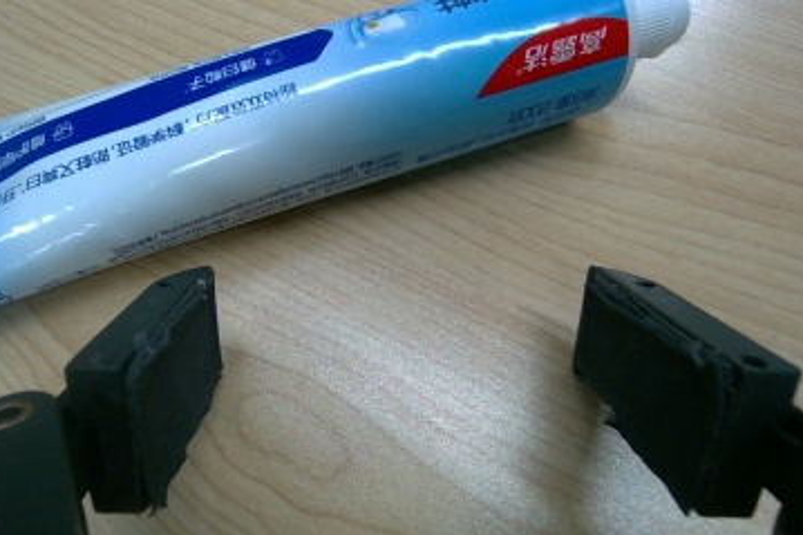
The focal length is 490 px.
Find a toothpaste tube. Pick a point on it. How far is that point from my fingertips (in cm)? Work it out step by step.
Where the fingertips would meet: pixel (393, 296), depth ≈ 11.2 cm
Toothpaste tube: pixel (41, 195), depth ≈ 10.0 cm
Forward = object depth - fingertip depth = 10.0 - 11.2 = -1.2 cm
Right of the fingertips ≈ -7.4 cm
Down from the fingertips ≈ -2.1 cm
Total distance = sqrt(forward^2 + right^2 + down^2) = sqrt((-1.2)^2 + (-7.4)^2 + (-2.1)^2) = 7.8 cm
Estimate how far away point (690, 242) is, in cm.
12.0
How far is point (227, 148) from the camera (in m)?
0.101
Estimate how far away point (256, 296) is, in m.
0.114
